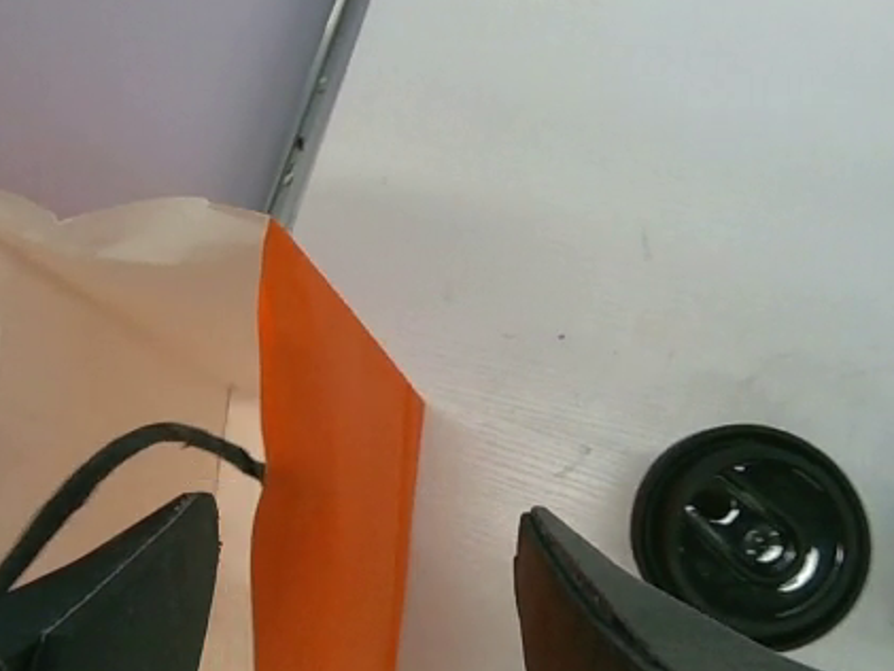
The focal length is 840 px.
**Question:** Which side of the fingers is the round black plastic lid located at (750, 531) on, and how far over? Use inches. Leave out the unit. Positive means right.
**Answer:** 5.6

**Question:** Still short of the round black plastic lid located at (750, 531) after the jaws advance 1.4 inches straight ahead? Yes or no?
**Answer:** yes

